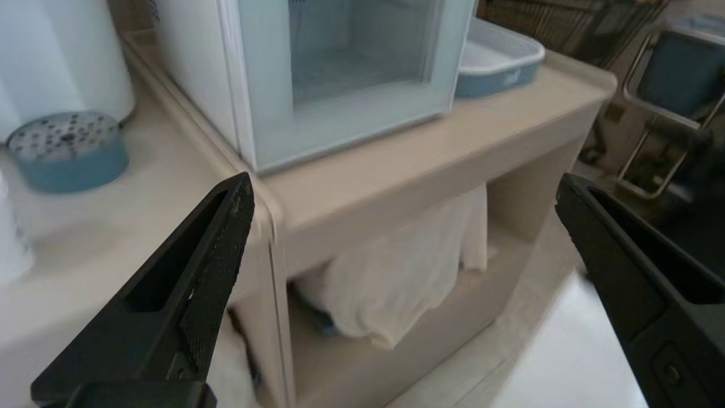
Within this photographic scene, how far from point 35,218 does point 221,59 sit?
0.281 metres

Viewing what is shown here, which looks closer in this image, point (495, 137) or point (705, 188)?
point (495, 137)

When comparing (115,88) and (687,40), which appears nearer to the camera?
(115,88)

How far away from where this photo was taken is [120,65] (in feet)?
1.978

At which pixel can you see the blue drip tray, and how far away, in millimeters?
[65,151], 495 millimeters

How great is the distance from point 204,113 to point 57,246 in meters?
0.275

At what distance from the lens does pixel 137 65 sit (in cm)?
72.1

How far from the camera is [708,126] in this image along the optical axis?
1.527m

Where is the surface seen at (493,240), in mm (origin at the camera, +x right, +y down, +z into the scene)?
(391, 108, 1217)

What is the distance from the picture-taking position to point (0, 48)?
481mm

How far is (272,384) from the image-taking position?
750mm

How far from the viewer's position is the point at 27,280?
409 mm

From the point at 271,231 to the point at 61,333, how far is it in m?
0.216

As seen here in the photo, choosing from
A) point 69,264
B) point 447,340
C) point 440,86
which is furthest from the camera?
point 447,340

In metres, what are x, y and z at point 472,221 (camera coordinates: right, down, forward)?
(0.281, 0.042, 1.037)

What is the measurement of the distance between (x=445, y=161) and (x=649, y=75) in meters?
1.384

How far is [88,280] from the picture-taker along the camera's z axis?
0.415 meters

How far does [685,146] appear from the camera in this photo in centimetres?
162.0
